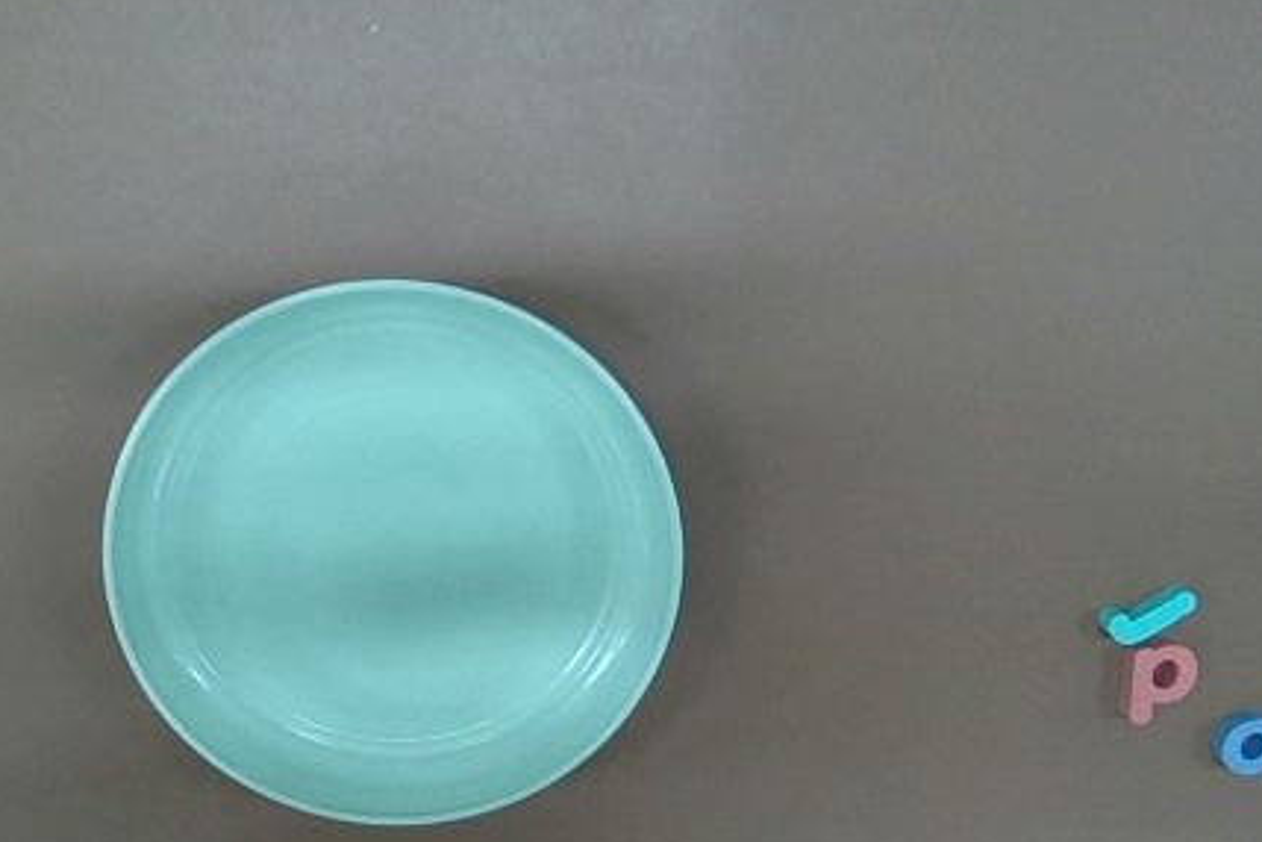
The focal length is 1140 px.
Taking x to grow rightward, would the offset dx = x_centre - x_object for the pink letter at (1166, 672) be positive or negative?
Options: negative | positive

negative

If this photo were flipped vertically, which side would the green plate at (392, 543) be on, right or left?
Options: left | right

left

